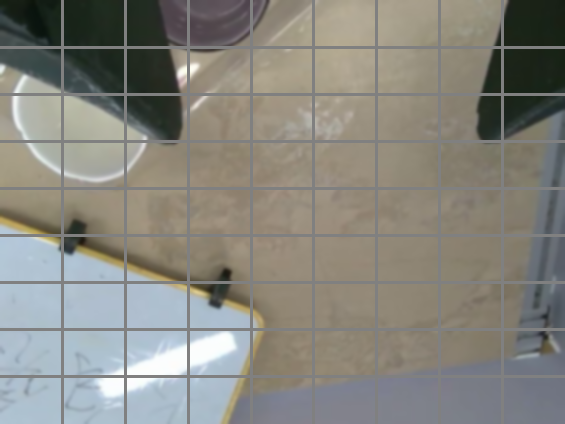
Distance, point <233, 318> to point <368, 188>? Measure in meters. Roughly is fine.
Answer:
0.19 meters.
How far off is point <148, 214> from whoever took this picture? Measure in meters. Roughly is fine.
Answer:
0.48 meters.
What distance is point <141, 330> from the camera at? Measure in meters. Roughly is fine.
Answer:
0.48 meters.
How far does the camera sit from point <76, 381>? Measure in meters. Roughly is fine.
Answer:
0.46 meters.
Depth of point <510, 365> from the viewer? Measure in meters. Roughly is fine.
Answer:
0.61 meters.
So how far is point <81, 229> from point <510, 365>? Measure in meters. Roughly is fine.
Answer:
0.53 meters.
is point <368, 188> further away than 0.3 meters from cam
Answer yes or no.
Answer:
Yes.
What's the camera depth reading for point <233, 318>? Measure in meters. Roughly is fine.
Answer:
0.50 meters.
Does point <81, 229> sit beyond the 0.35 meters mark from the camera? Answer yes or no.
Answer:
Yes.
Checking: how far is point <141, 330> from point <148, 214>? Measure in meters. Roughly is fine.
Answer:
0.11 meters.
